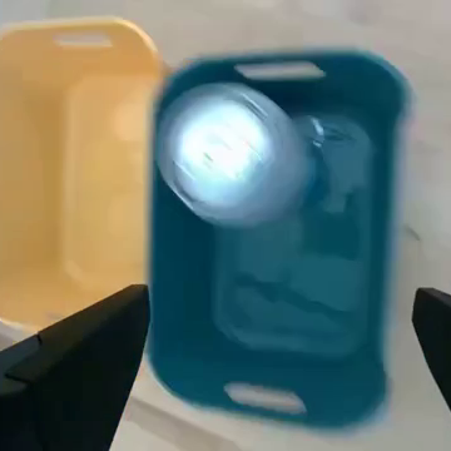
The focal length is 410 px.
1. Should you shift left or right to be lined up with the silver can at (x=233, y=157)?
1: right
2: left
2
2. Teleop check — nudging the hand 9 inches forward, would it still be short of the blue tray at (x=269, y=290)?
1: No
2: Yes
1
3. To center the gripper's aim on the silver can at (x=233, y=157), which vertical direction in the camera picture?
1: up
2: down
1
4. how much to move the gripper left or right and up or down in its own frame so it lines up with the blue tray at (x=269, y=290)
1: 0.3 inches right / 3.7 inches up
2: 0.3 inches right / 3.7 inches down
2
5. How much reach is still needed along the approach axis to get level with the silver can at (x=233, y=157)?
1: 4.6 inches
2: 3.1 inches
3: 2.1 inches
2
